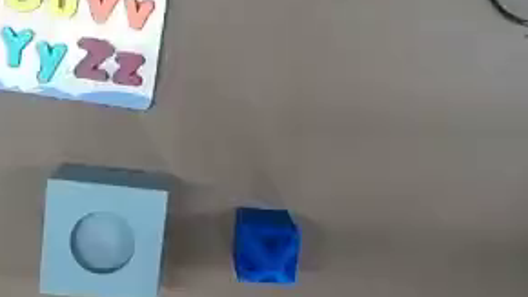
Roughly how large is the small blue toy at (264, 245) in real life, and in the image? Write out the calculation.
Real size ≈ 5.1 cm
Edges: (233, 244), (299, 248)
Size in the image = √((299 − 233)² + (248 − 244)²) = 66 px
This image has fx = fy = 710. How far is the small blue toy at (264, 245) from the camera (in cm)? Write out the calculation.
Distance = focal length × real size ÷ size in the image = 710 × 5.1 ÷ 66 = 54.9 cm
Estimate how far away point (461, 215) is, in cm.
61.7
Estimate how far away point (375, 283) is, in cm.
62.8
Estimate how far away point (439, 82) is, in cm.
59.2
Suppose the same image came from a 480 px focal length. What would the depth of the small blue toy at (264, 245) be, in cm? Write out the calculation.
Distance = focal length × real size ÷ size in the image = 480 × 5.1 ÷ 66 = 37.1 cm
